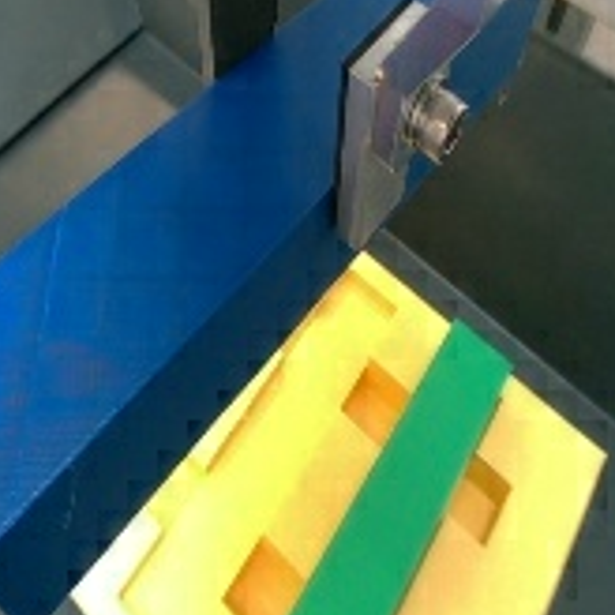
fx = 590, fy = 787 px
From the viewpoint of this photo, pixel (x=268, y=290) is 0.138 m away.
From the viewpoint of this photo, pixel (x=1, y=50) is 0.457 m away.
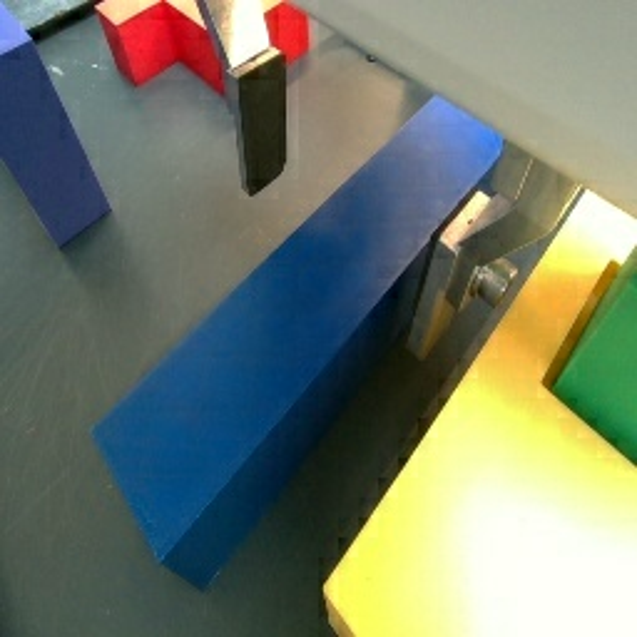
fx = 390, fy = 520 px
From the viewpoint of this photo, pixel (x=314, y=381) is 0.113 m away.
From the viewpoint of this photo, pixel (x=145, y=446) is 0.105 m away.
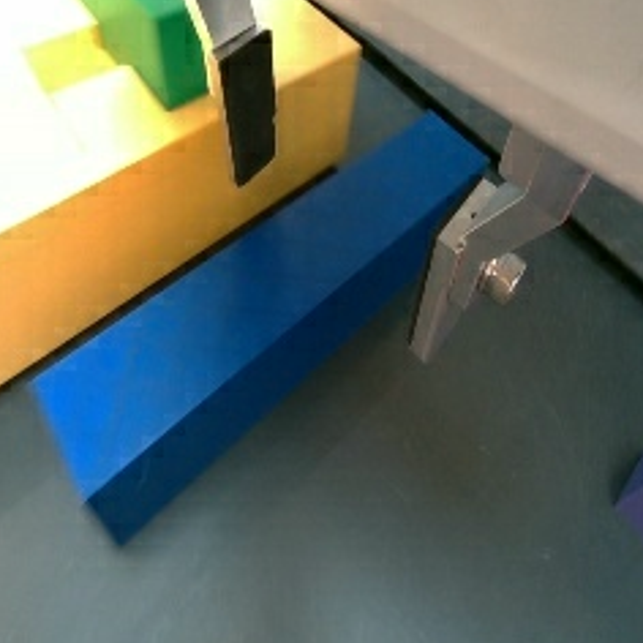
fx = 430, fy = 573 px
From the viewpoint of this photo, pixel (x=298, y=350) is 0.162 m away.
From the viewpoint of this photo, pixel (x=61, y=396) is 0.127 m away.
